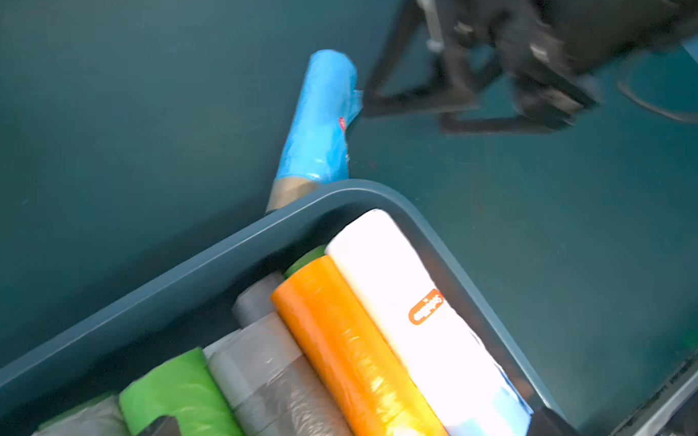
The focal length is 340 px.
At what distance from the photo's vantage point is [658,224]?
0.351 meters

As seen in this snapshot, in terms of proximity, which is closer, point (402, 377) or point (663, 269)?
point (402, 377)

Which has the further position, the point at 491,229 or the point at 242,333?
the point at 491,229

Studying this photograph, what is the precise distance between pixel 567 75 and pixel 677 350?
0.316 m

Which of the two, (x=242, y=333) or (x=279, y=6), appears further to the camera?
(x=279, y=6)

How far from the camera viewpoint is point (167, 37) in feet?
1.047

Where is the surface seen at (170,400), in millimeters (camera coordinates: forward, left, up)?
(162, 85, -82)

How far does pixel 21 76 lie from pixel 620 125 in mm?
585

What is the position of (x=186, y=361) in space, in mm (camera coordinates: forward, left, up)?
(172, 82, -68)

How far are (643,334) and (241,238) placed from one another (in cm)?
36.0

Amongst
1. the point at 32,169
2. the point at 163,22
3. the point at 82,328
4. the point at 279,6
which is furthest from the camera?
the point at 279,6

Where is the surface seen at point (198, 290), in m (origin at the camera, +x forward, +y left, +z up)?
(0.215, 0.095, -0.043)

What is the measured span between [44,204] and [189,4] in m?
0.213

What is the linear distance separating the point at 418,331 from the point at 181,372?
4.85 inches

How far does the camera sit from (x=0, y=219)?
0.249 meters

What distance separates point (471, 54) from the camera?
0.496 feet

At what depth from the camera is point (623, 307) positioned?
31.5 cm

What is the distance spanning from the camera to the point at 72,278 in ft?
0.804

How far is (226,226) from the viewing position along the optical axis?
275 millimetres

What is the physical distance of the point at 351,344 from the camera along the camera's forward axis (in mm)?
187

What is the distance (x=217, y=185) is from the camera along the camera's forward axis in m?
0.284

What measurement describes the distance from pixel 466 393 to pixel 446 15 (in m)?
0.174

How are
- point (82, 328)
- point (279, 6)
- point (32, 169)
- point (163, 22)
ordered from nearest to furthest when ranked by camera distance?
point (82, 328)
point (32, 169)
point (163, 22)
point (279, 6)
